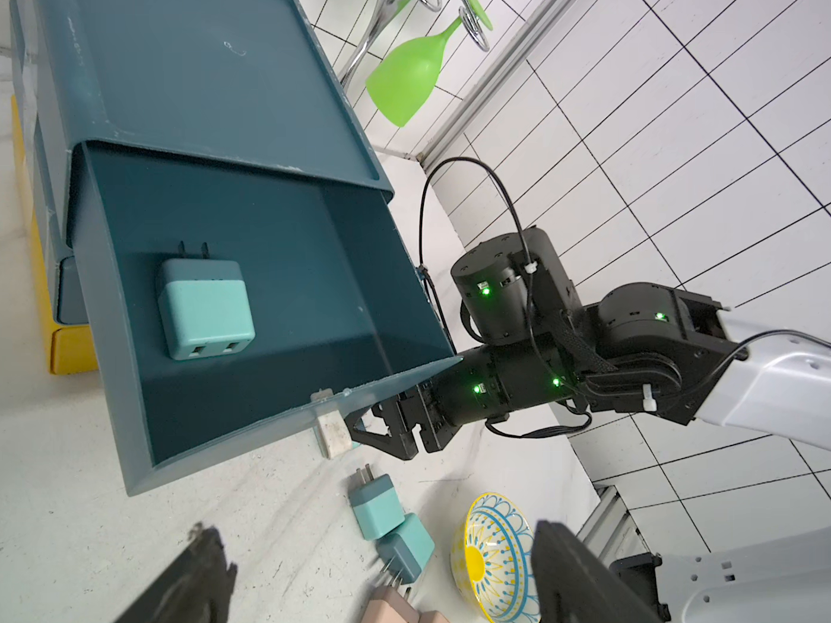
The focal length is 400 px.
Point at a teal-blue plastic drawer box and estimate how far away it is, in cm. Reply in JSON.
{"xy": [205, 139], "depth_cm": 19.4}
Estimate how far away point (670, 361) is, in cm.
24.2
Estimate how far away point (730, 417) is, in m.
0.238
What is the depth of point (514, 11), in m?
0.696
